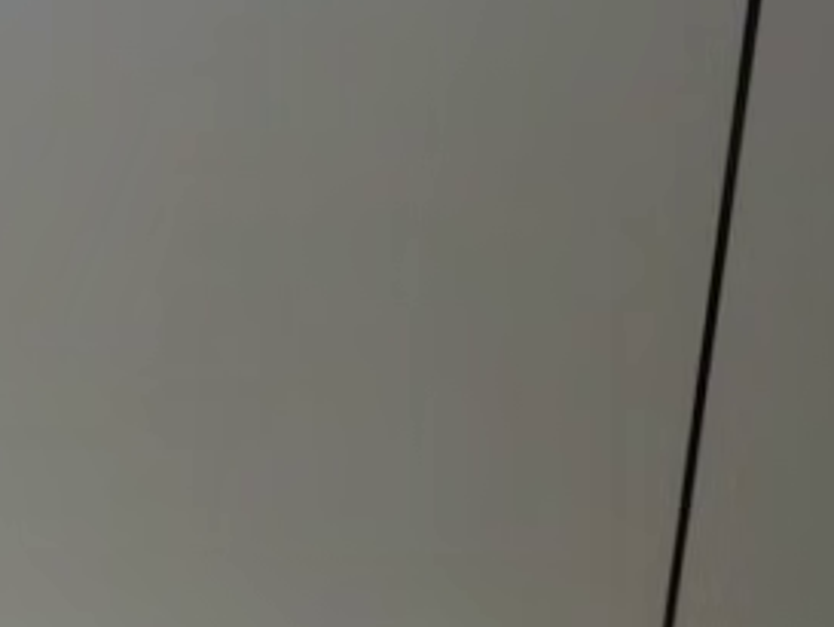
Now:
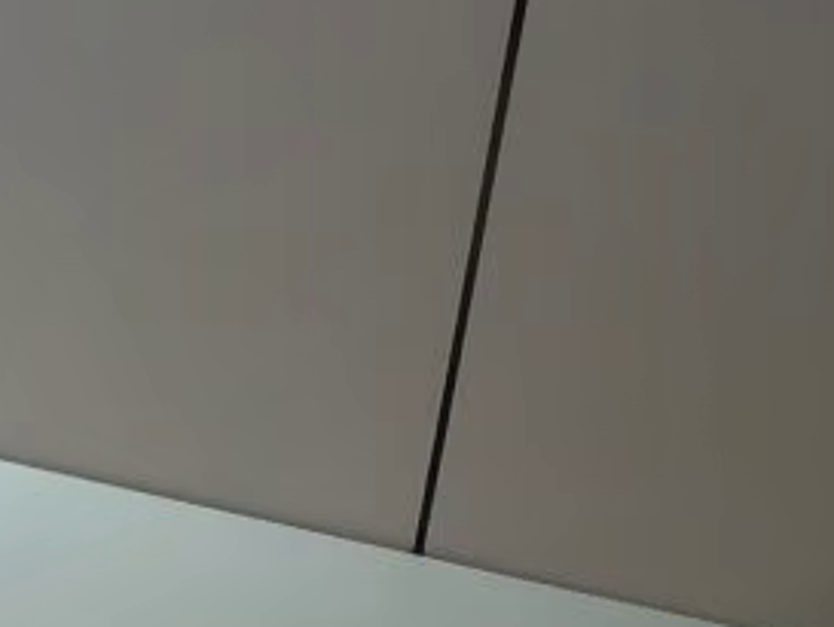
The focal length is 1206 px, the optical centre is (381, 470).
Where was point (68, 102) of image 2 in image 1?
[249, 432]
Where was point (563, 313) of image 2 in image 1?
[765, 612]
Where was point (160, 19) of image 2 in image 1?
[338, 351]
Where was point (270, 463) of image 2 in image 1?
out of view
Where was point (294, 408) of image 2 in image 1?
out of view
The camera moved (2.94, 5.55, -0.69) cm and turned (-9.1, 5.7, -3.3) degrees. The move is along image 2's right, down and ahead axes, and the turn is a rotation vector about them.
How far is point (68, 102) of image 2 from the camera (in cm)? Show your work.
Match in image 1: (249, 432)
Lens distortion: small
Corrected for the turn = (249, 432) rotated by (9.1, -5.7, 3.3) degrees = (130, 224)
Parallax in y = 224 − 102 = 122 px
Pixels from centre = 224 − 470 = -246 px
Depth = (focal length × move down − pixels from centre × move ahead) ÷ parallax = (1206 × 5.55 − (-246) × (-0.69)) ÷ 122 = (6693.3 − 169.74) ÷ 122 = 6523.56 ÷ 122 = 53.5 cm
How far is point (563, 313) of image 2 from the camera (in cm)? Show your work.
Match in image 1: (765, 612)
Lens distortion: small
Corrected for the turn = (765, 612) rotated by (9.1, -5.7, 3.3) degrees = (631, 436)
Parallax in y = 436 − 313 = 123 px
Pixels from centre = 436 − 470 = -34 px
Depth = (focal length × move down − pixels from centre × move ahead) ÷ parallax = (1206 × 5.55 − (-34) × (-0.69)) ÷ 123 = (6693.3 − 23.46) ÷ 123 = 6669.84 ÷ 123 = 54.2 cm
